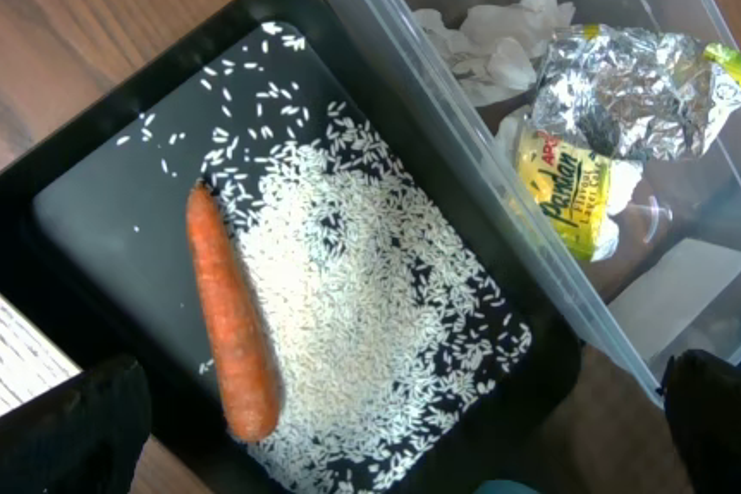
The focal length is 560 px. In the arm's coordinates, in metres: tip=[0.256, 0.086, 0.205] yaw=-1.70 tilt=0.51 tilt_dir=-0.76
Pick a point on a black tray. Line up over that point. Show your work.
Black tray: pixel (64, 290)
Spot straight below the gripper: (273, 229)
Error right in the image ≈ -0.099 m
Error up in the image ≈ -0.027 m
Image right, in the arm's axes = (cos(yaw), sin(yaw)) = (cos(-1.70), sin(-1.70)) = (-0.129, -0.992)
Image up, in the arm's axes = (-sin(yaw), cos(yaw)) = (0.992, -0.129)
Move = error right × image right + error up × image up = -0.099 × (-0.129, -0.992) + (-0.027) × (0.992, -0.129) = (-0.014, 0.102) m
New position = tip + move = (0.256, 0.086) + (-0.014, 0.102) = (0.242, 0.188) m
Length of the move = √((-0.014)² + 0.102²) = 0.103 m
Lined up before the move (within 0.02 m)? 0.103 ≥ 0.02, so no
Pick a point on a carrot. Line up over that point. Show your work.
Carrot: pixel (232, 321)
Spot straight below the gripper: (273, 229)
Error right in the image ≈ -0.022 m
Error up in the image ≈ -0.042 m
Image right, in the arm's axes = (cos(yaw), sin(yaw)) = (cos(-1.70), sin(-1.70)) = (-0.129, -0.992)
Image up, in the arm's axes = (-sin(yaw), cos(yaw)) = (0.992, -0.129)
Move = error right × image right + error up × image up = -0.022 × (-0.129, -0.992) + (-0.042) × (0.992, -0.129) = (-0.039, 0.027) m
New position = tip + move = (0.256, 0.086) + (-0.039, 0.027) = (0.217, 0.113) m
Length of the move = √((-0.039)² + 0.027²) = 0.047 m
Lined up before the move (within 0.02 m)? 0.047 ≥ 0.02, so no
